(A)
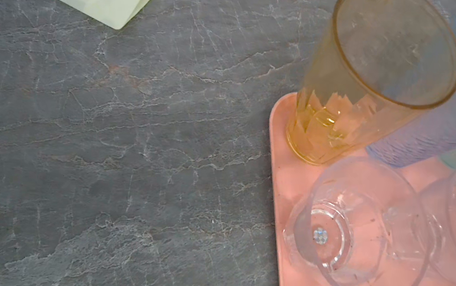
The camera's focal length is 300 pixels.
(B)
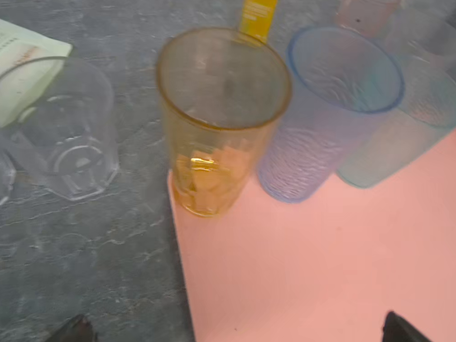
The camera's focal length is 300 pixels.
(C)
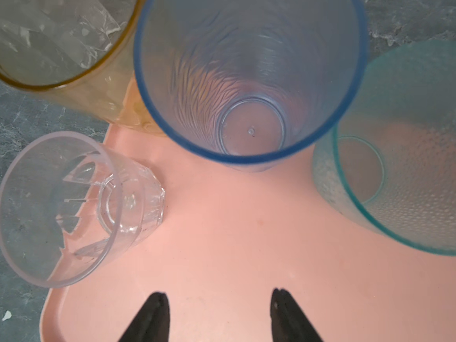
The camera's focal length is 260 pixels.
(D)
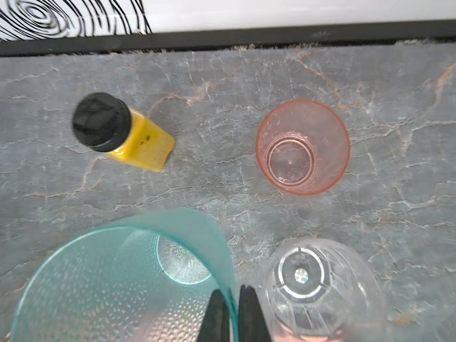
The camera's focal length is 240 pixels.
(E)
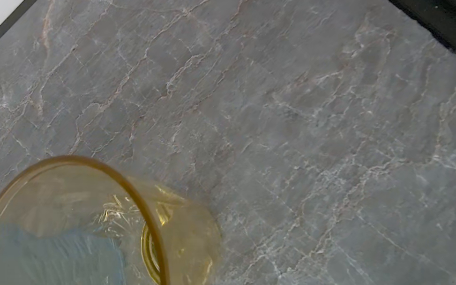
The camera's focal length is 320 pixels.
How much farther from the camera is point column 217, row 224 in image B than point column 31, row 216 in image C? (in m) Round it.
0.12 meters
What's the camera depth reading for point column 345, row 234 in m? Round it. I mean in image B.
0.30 meters
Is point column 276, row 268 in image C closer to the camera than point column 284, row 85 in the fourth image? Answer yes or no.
yes
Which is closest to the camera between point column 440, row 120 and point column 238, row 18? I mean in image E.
point column 440, row 120
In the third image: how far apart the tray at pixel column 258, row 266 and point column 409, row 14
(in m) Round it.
0.24 meters
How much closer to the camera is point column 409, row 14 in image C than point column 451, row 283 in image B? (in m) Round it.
0.07 meters
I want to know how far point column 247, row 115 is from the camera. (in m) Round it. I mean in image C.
0.23 meters
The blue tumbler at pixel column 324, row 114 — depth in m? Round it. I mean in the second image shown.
0.19 meters
